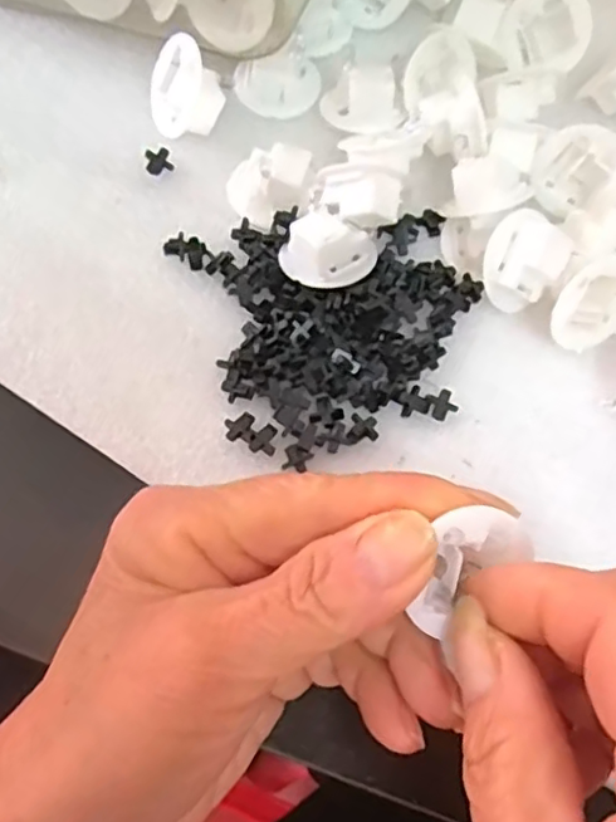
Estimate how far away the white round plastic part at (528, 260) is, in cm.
24.5
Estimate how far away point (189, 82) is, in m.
0.262
